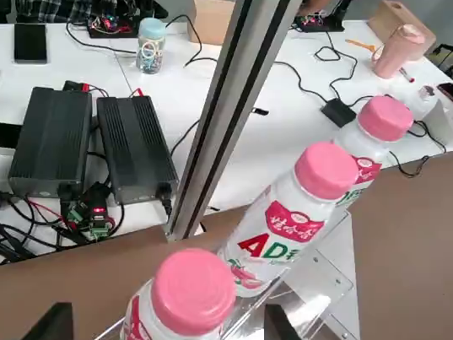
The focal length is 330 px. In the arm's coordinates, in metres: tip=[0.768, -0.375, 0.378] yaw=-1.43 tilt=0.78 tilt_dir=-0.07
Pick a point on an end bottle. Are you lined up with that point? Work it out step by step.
End bottle: at (179, 324)
Spot straight below the gripper: (170, 309)
Gap right in the picture ~ 0.004 m
Gap up in the picture ~ -0.008 m
Picture right, in the arm's axes = (cos(yaw), sin(yaw)) = (cos(-1.43), sin(-1.43)) = (0.140, -0.990)
Picture up, in the arm's axes = (-sin(yaw), cos(yaw)) = (0.990, 0.140)
Move = gap right * picture right + gap up * picture up = 0.004 * (0.140, -0.990) + (-0.008) * (0.990, 0.140) = (-0.007, -0.005) m
New position = tip + move = (0.768, -0.375) + (-0.007, -0.005) = (0.761, -0.380) m
Distance to move = sqrt((-0.007)**2 + (-0.005)**2) = 0.009 m
Lined up (within 0.02 m)? 0.009 < 0.02, so yes
